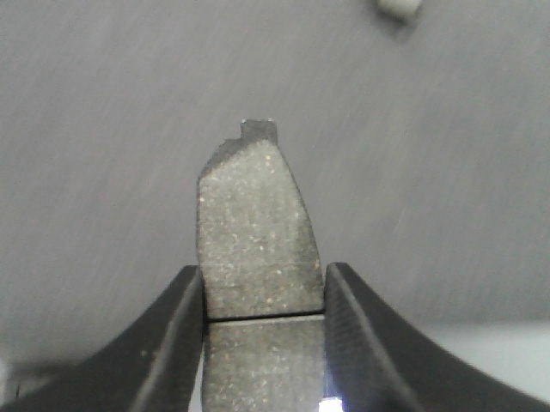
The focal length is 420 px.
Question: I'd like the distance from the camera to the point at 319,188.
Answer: 26.6cm

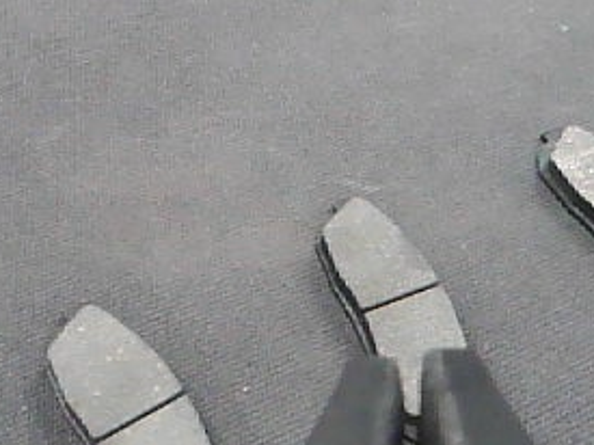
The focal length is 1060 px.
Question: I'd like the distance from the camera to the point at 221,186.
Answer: 43.5cm

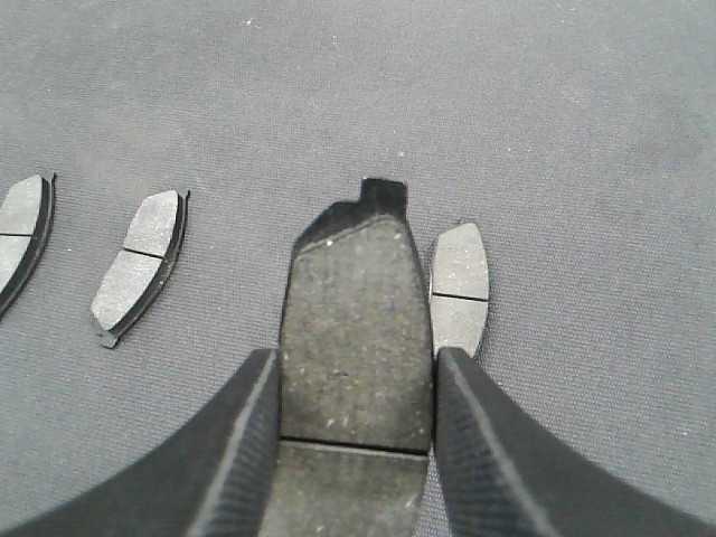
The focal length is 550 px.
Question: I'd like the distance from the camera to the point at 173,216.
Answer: 37.1cm

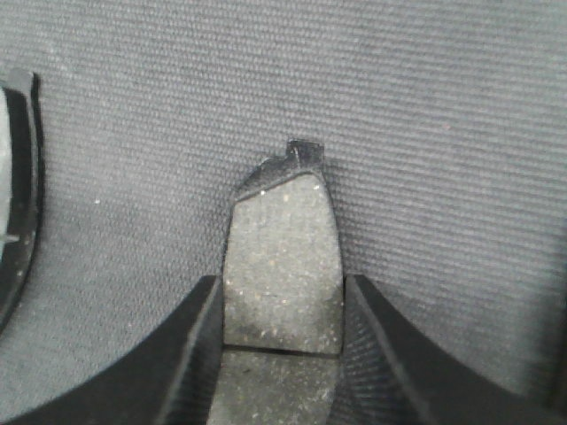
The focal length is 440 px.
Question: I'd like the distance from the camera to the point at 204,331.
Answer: 9.2cm

